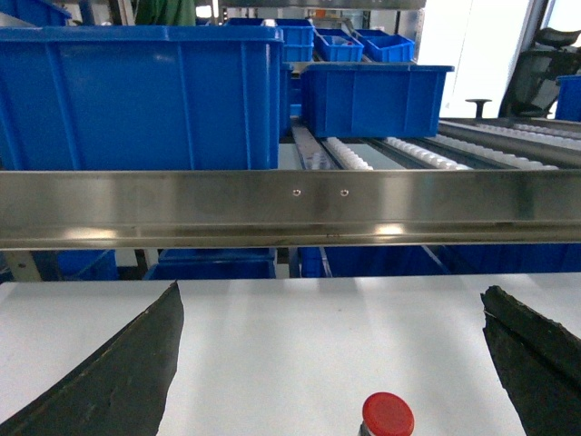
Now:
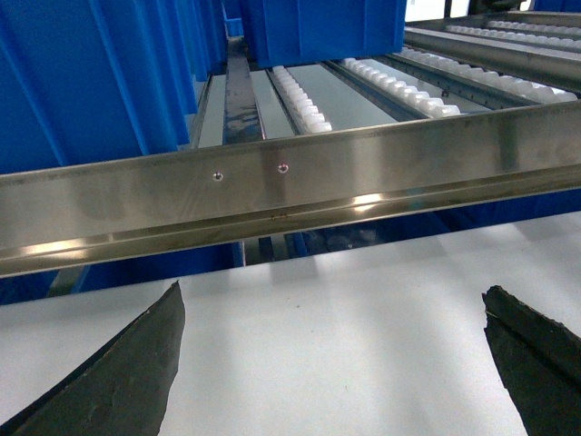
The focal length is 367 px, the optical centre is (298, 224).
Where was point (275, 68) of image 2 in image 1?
[329, 138]
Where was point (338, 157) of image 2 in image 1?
[385, 189]
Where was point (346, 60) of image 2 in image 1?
[388, 138]
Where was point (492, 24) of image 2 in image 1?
[517, 126]
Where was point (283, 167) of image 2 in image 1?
[344, 192]
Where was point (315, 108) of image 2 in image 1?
[365, 164]
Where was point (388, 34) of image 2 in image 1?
[425, 121]
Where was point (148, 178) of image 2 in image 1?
[247, 187]
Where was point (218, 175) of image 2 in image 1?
[297, 191]
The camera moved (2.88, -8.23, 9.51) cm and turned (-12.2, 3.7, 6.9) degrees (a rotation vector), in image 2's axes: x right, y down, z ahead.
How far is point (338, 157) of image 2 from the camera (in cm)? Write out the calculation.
Match in image 1: (385, 189)
Lens distortion: small
Corrected for the turn = (385, 189) rotated by (12.2, -3.7, -6.9) degrees = (354, 99)
Shift in y = 99 − 157 = -58 px
Pixels from centre = 99 − 224 = -125 px
Depth = (focal length × move down − pixels from centre × move ahead) / shift = (367 × (-8.23) − (-125) × 9.51) / (-58) = (-3020.41 − (-1188.75)) / (-58) = -1831.66 / (-58) = 31.6 cm
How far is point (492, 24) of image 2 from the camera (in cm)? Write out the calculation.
Match in image 1: (517, 126)
Lens distortion: small
Corrected for the turn = (517, 126) rotated by (12.2, -3.7, -6.9) degrees = (485, 15)
Shift in y = 15 − 24 = -9 px, too small to triangulate
Depth ≈ 116.9 cm
